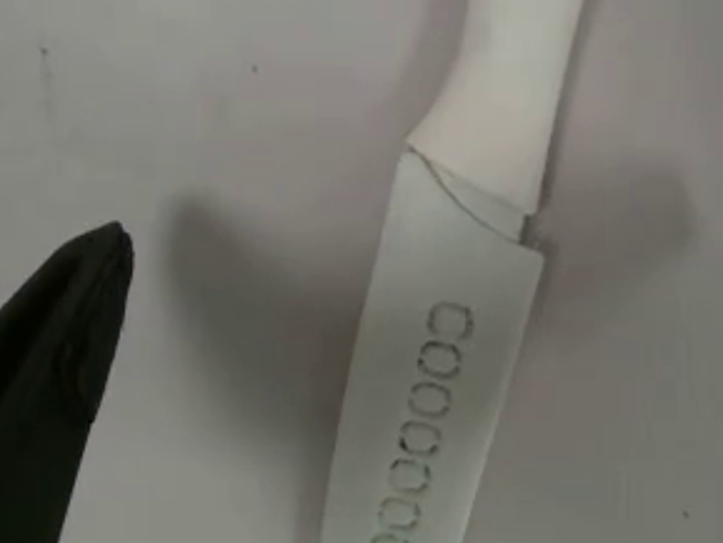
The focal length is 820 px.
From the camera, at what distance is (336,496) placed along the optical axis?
0.142 meters

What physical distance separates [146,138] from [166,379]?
0.043 metres

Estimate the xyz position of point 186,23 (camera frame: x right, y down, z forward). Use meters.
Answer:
(-0.029, -0.041, 0.137)

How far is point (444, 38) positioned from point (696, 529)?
3.96 inches

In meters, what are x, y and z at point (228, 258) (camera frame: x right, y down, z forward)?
(-0.023, -0.002, 0.144)

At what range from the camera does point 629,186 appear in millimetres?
138

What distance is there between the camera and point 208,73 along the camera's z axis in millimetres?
138

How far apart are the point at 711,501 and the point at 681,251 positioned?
0.048m

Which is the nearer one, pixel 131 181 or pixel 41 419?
pixel 41 419

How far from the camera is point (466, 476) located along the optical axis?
139 mm

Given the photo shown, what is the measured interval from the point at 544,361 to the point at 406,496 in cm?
3.4

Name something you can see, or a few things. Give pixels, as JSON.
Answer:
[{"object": "knife", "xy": [459, 321]}]

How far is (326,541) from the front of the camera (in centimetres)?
14.4

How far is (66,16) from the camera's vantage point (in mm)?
138

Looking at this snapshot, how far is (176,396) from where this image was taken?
0.489ft

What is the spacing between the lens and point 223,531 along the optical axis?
0.503 feet

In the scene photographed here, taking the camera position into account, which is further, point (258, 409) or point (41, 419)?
point (258, 409)
